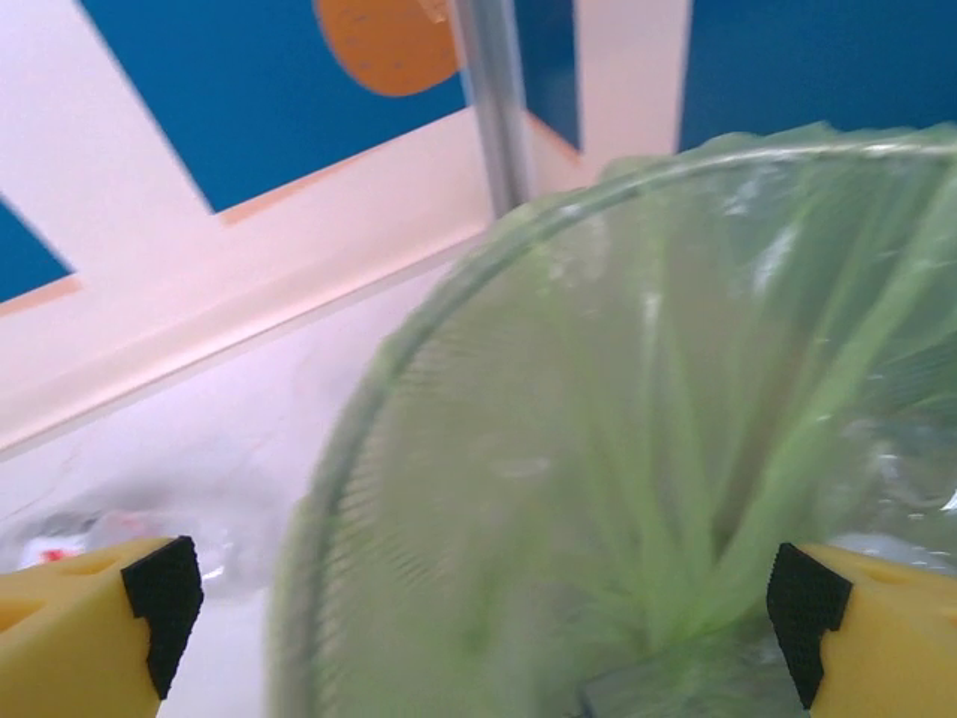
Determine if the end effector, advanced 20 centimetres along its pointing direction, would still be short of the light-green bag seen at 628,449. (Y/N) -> N
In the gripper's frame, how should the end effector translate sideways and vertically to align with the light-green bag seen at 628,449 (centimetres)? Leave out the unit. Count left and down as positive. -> [-6.5, 8.1]
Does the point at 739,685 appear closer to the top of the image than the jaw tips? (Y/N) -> N
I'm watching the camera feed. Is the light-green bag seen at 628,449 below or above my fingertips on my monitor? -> above
